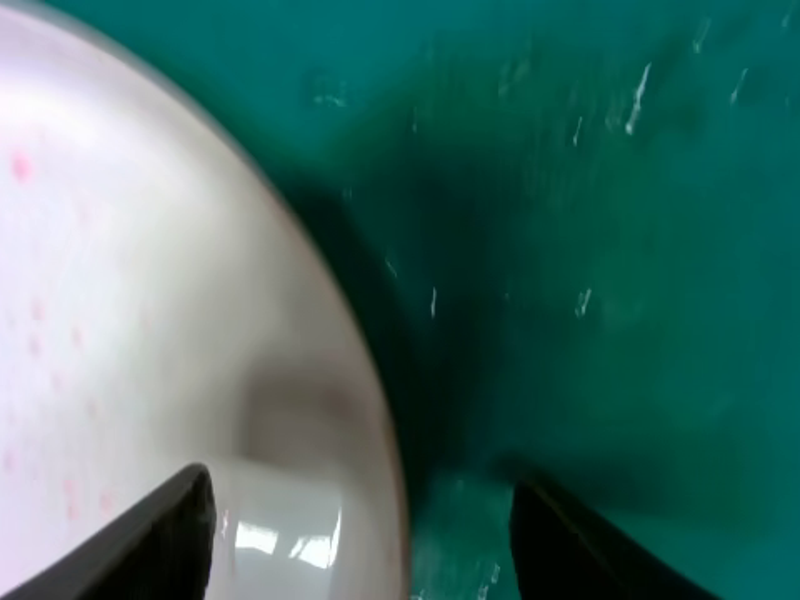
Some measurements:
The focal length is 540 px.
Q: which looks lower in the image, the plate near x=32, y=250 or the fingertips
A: the fingertips
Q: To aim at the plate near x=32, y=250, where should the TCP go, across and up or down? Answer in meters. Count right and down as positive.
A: -0.066, -0.035
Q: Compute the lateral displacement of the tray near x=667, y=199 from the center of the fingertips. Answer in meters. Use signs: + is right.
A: 0.053
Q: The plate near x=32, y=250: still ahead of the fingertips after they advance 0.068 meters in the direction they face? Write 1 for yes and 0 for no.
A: 0
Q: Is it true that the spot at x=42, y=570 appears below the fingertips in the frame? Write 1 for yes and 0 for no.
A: 1
